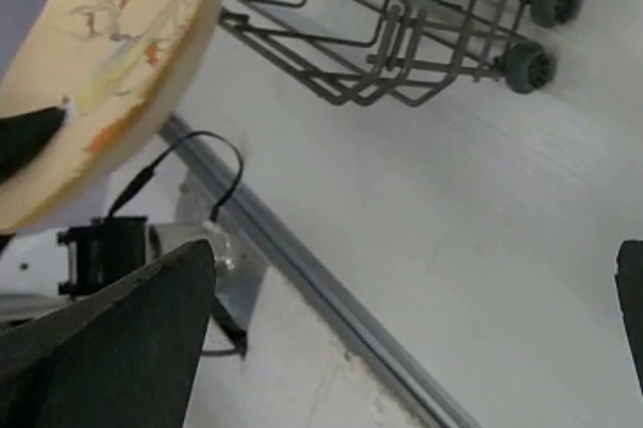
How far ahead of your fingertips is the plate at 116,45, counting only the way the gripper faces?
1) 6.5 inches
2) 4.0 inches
1

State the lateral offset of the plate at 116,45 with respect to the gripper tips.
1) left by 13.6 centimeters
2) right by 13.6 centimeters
1

